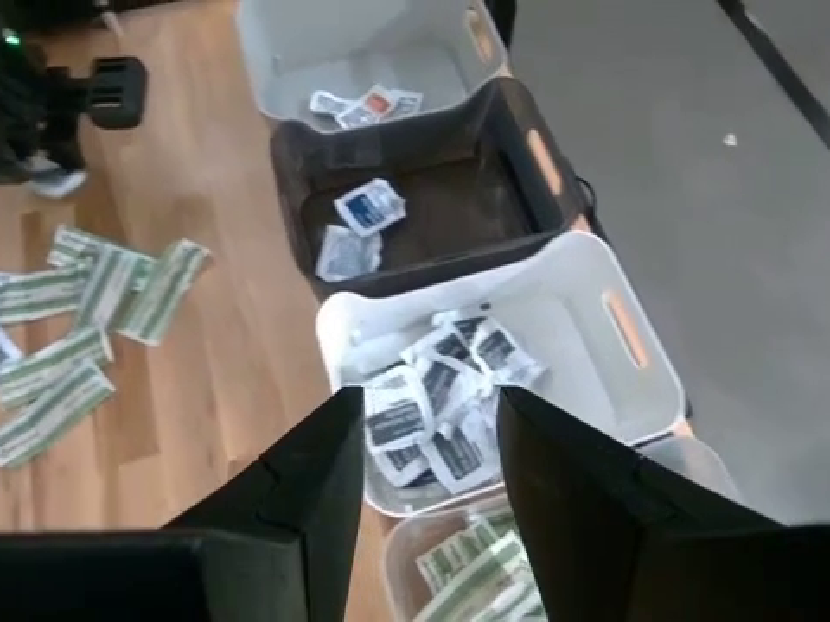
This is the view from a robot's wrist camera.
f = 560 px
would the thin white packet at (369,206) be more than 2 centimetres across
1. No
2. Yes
2
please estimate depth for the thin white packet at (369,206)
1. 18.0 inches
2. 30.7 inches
1
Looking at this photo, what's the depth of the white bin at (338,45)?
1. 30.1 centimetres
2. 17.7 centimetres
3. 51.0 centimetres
3
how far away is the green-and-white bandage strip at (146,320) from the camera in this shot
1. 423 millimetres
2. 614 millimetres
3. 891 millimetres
1
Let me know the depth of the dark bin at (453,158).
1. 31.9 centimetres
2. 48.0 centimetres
2
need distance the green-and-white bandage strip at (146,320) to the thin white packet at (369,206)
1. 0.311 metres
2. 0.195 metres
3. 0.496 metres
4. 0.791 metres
2
